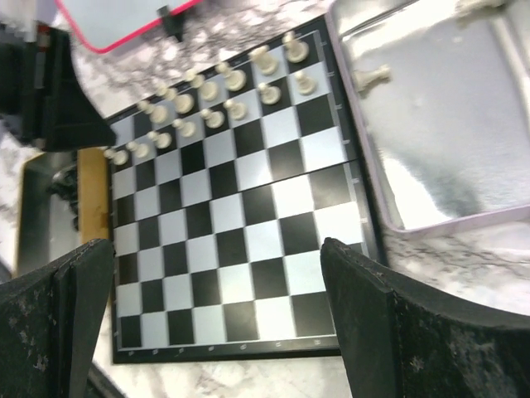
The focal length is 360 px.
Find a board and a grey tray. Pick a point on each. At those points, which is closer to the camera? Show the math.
Board: pixel (232, 201), depth ≈ 33.0 cm
Grey tray: pixel (466, 123), depth ≈ 26.0 cm
Compare the depths: 26.0 < 33.0
Closer: grey tray
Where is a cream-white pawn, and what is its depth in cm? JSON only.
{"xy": [271, 93], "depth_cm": 32.2}
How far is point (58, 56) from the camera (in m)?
0.28
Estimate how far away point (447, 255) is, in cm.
25.2
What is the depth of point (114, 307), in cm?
37.9
